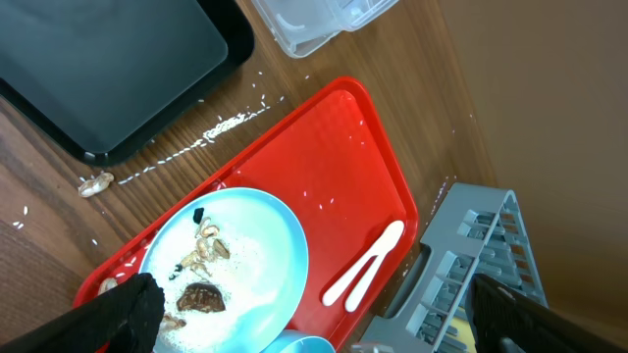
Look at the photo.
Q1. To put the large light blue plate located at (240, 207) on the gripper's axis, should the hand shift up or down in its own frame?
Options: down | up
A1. down

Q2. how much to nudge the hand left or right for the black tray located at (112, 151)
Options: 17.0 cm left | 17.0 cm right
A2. 17.0 cm left

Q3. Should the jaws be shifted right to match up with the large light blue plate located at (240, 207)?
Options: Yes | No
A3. No

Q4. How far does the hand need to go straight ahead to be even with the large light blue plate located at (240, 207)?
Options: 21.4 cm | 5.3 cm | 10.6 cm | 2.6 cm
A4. 21.4 cm

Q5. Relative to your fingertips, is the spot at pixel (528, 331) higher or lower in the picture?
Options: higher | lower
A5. lower

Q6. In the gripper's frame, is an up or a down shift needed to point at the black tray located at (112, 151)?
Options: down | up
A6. down

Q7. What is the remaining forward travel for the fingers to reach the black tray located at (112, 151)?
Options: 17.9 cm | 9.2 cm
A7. 17.9 cm

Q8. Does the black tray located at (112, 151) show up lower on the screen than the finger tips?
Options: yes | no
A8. no

